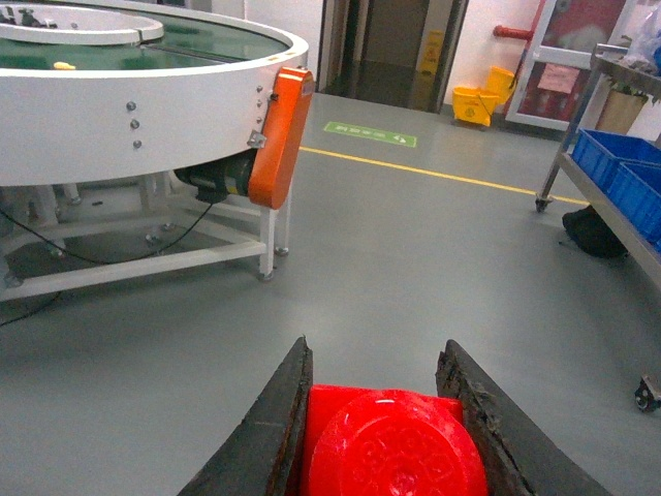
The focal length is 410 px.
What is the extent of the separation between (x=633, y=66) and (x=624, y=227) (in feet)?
2.759

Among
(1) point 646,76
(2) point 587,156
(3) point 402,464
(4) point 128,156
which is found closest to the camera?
(3) point 402,464

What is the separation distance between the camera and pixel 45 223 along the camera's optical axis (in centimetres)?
157.0

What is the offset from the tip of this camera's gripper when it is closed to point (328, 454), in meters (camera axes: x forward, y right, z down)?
(-0.034, -0.010, 0.009)

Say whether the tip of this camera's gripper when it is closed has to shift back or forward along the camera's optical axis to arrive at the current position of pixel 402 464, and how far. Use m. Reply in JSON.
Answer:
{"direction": "back", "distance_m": 0.036}

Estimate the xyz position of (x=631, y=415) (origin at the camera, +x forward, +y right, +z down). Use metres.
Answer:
(1.366, 0.979, 0.525)

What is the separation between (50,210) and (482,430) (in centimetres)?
188.8

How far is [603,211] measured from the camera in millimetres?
1848

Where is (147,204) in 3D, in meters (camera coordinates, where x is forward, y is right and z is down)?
(1.740, -0.797, -0.226)

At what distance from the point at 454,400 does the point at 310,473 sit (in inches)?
1.10

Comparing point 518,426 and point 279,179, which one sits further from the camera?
point 279,179

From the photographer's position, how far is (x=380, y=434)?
0.223ft

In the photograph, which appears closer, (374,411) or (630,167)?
(374,411)

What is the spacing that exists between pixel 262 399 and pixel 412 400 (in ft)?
0.091

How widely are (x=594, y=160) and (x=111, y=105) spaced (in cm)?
214.0

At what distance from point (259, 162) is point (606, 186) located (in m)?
1.631

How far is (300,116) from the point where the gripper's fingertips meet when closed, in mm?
1315

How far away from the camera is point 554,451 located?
2.61 inches

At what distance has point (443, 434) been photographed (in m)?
0.069

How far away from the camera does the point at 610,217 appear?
5.852ft

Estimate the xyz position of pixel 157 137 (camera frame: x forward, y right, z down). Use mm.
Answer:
(1020, -443, -297)

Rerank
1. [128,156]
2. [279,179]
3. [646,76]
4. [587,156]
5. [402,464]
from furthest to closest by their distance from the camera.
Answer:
[587,156]
[646,76]
[279,179]
[128,156]
[402,464]

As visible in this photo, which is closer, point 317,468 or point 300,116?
point 317,468

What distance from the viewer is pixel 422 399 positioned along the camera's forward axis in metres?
0.075

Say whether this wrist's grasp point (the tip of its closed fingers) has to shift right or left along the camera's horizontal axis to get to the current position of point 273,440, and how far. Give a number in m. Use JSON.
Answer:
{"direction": "left", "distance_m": 0.019}

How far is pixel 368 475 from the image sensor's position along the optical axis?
6.3cm

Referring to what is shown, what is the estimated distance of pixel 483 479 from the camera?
0.063 metres
